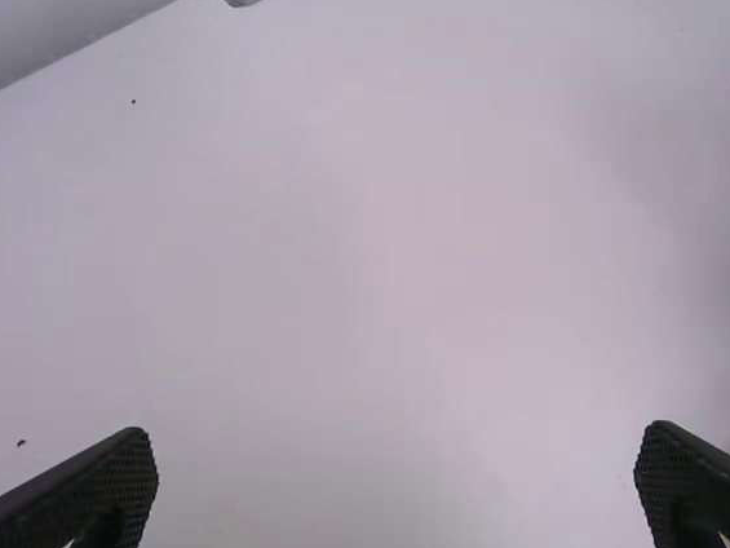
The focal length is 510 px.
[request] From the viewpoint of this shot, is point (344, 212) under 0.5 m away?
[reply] Yep
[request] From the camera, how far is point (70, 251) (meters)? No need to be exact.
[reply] 0.25 m
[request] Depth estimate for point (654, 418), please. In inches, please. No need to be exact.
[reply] 8 in
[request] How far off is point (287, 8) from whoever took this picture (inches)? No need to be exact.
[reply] 12 in
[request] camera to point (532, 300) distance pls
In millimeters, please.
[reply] 227 mm
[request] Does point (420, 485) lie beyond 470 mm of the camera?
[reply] Nope
